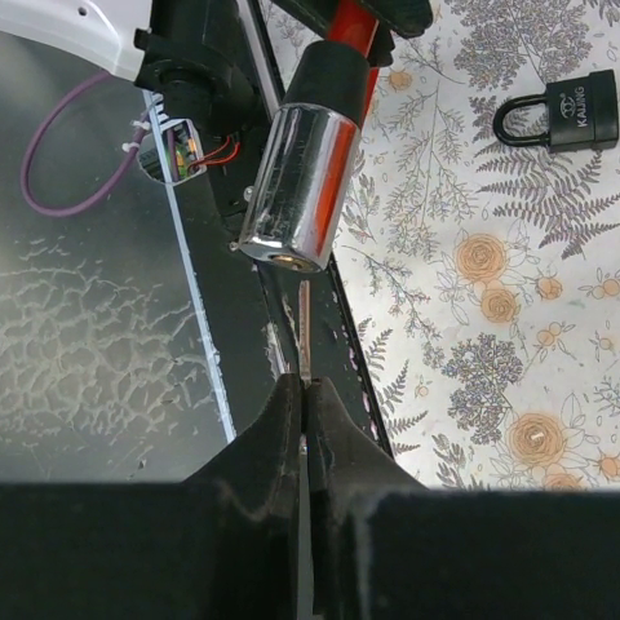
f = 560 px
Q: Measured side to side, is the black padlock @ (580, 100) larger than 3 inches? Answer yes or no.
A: no
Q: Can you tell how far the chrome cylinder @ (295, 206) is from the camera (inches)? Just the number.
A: 5.6
